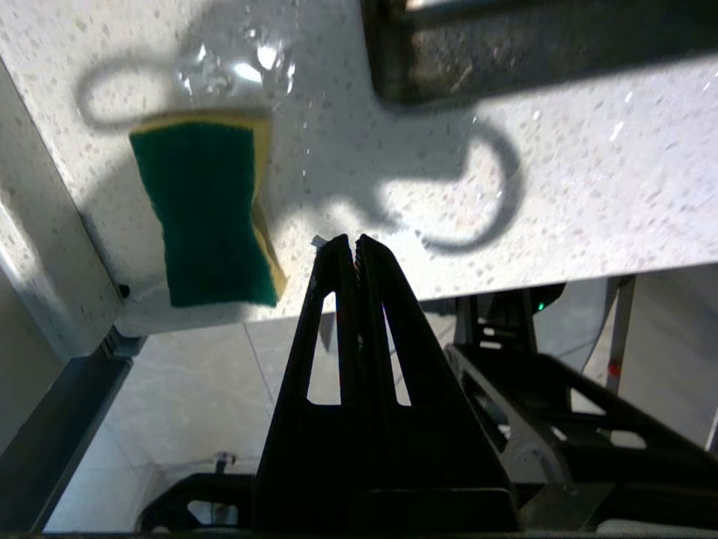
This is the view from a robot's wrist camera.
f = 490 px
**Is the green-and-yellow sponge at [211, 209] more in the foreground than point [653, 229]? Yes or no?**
Yes.

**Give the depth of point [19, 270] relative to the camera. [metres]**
0.210m.

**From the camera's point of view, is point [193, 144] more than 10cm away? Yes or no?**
Yes.

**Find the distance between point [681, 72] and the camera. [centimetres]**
22.1cm.

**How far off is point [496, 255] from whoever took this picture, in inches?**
10.2in.

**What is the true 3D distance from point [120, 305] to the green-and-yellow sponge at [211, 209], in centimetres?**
10.0cm.

